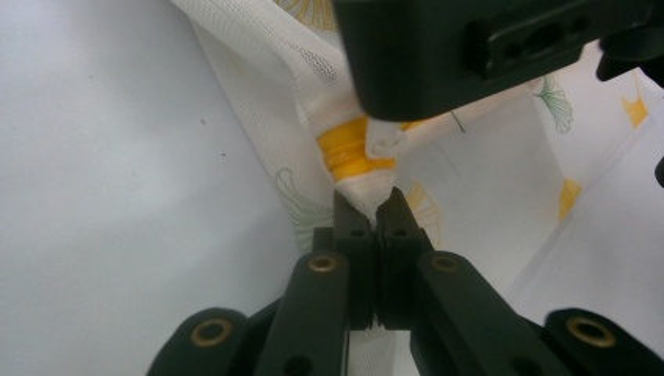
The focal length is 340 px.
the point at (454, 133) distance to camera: 0.18 m
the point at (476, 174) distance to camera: 0.18 m
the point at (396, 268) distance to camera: 0.08 m
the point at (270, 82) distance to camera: 0.12 m
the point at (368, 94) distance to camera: 0.07 m
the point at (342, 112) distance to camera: 0.09 m
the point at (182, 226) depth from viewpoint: 0.11 m
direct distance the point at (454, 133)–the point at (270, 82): 0.11 m
